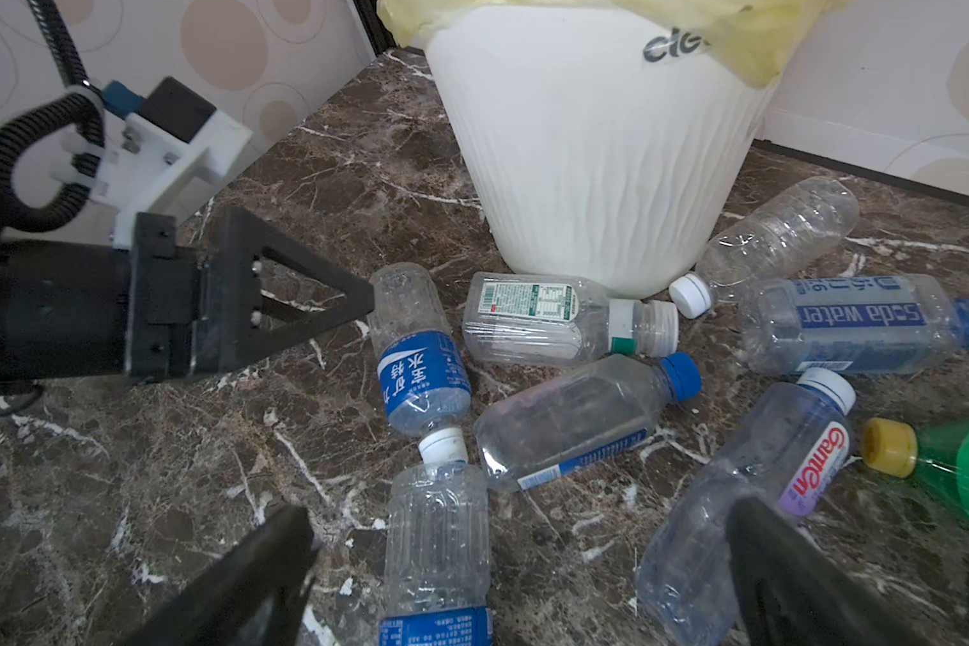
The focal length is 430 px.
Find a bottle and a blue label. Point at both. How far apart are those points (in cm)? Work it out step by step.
Bottle: pixel (591, 412), depth ≈ 28.4 cm
Blue label: pixel (441, 639), depth ≈ 22.3 cm
Offset across the image ≈ 12.8 cm
Depth offset = 28.4 − 22.3 = 6.1 cm
Total distance = √(offset across the image² + depth offset²) = √(12.8² + 6.1²) = 14.2 cm
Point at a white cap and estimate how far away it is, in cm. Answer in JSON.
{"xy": [825, 380], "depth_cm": 28.4}
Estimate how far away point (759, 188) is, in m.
0.431
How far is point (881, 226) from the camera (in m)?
0.389
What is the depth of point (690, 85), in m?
0.204
